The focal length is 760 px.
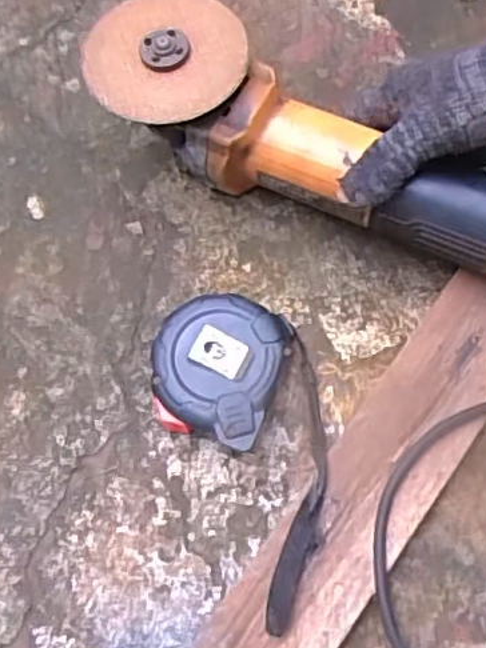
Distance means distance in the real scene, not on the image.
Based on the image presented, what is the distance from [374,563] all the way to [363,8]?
0.39 meters

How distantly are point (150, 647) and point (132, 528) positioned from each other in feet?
0.20

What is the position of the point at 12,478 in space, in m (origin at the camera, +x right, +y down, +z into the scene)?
(-0.133, 0.088, 0.450)

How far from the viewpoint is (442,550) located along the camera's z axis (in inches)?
16.95

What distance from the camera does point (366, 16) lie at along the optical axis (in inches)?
21.89

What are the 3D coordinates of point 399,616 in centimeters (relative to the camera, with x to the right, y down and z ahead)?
(8.4, 15.7, 42.1)

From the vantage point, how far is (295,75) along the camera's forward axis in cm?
54.3

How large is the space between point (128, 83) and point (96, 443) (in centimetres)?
21.1

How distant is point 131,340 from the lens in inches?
18.79

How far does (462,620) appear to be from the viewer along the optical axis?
1.374ft

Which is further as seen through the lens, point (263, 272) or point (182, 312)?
point (263, 272)

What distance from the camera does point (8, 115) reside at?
0.53 metres

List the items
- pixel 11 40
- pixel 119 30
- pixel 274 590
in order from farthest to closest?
pixel 11 40
pixel 119 30
pixel 274 590

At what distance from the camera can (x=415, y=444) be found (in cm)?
42.8

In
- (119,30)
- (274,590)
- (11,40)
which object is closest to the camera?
(274,590)

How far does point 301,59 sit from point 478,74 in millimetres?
191

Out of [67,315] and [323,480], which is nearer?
[323,480]

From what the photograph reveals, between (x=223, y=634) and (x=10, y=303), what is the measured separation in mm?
235

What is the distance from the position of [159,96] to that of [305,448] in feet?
0.72

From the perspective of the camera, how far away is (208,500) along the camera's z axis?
1.453 ft

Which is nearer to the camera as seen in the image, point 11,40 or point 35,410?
point 35,410

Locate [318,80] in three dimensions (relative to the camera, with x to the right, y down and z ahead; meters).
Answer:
(0.055, -0.176, 0.542)

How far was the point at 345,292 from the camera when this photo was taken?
48.5 centimetres
